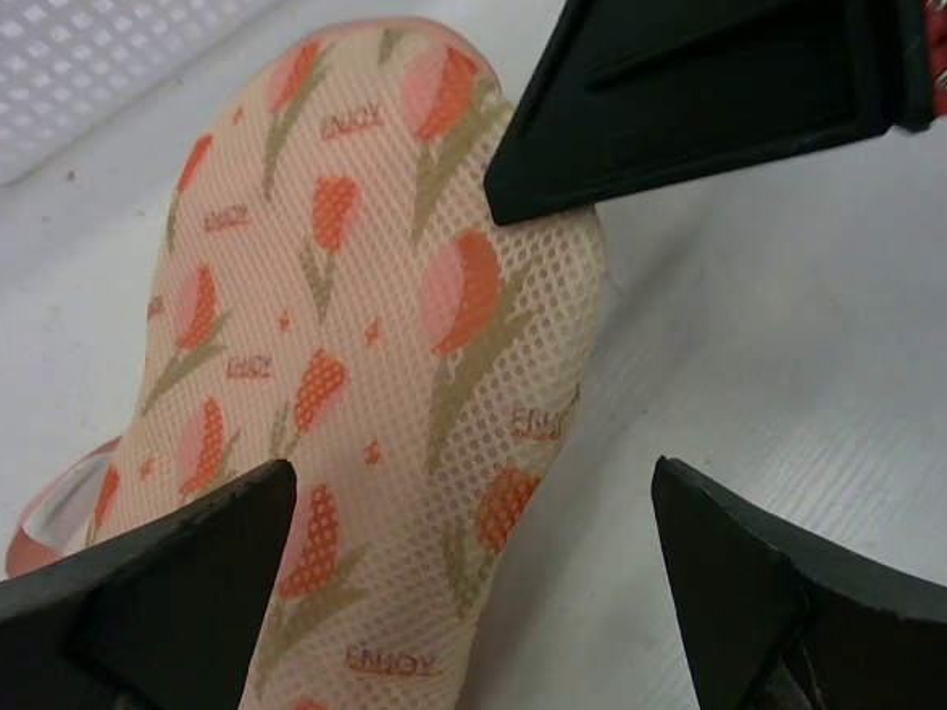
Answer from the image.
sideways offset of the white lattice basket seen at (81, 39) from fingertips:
left 171 mm
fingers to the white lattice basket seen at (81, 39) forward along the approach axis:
192 mm
